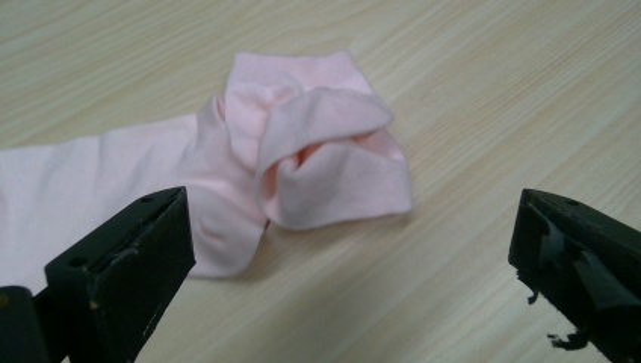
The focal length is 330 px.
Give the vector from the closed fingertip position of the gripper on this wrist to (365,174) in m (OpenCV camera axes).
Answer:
(0.010, -0.011, 0.029)

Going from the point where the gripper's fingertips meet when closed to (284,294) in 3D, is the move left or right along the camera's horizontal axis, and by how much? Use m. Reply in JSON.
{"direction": "left", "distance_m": 0.026}

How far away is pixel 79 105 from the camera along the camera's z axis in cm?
18.5

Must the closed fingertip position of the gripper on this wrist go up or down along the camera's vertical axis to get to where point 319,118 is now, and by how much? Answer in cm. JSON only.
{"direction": "up", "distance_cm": 3.4}

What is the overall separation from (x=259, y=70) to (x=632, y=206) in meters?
0.205

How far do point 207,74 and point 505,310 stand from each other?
0.195 metres

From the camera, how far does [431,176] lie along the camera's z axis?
166mm

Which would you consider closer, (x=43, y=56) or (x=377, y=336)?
(x=377, y=336)

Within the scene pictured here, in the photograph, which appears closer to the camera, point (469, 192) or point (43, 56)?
point (469, 192)

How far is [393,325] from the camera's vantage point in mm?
141

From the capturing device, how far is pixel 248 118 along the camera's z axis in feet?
0.554

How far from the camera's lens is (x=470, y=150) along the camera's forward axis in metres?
0.171

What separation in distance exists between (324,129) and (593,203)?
5.44 inches

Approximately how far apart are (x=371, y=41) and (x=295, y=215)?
0.401ft

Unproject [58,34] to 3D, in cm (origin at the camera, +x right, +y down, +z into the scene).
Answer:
(-16.4, -9.2, 20.4)

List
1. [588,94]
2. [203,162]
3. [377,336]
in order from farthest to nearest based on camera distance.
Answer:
[588,94] > [203,162] > [377,336]

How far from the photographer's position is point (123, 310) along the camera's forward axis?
2.39 inches

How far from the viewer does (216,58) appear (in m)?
0.195

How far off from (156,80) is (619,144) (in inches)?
10.07

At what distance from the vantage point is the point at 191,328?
142 mm

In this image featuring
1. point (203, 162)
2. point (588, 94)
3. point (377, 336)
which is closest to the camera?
point (377, 336)

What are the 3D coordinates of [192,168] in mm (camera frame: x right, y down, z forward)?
(-63, -6, 160)

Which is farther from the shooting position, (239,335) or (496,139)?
(496,139)

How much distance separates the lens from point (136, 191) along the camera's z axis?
160 millimetres

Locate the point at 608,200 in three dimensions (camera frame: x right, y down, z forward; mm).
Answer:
(141, 9, 160)

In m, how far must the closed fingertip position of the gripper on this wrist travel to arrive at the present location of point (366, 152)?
0.036
